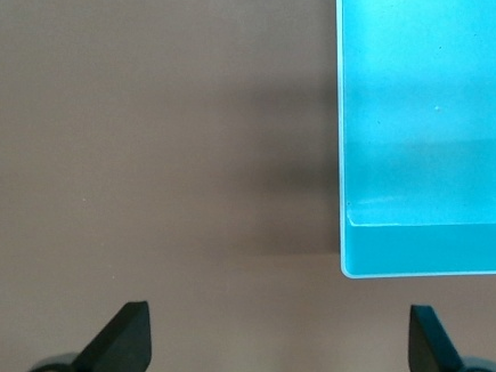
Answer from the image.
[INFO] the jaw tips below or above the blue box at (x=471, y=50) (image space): below
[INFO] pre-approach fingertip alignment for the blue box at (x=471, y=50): right 19.5 centimeters and up 13.9 centimeters
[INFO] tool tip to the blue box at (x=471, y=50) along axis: 35.3 centimeters
